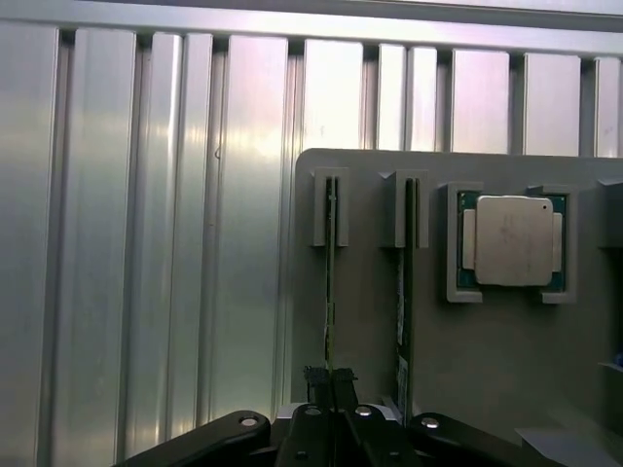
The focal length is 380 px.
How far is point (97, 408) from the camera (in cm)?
19.4
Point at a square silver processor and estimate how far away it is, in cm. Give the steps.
Location: (513, 255)
Opposite edges: (514, 196), (514, 285)
Apparent size = 285 - 196 = 89 px
True size ≈ 4.3 cm
Depth = focal length · true size / apparent size = 380 · 4.3 / 89 = 18.4 cm
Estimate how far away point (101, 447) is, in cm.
19.4
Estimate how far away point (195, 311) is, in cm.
19.7
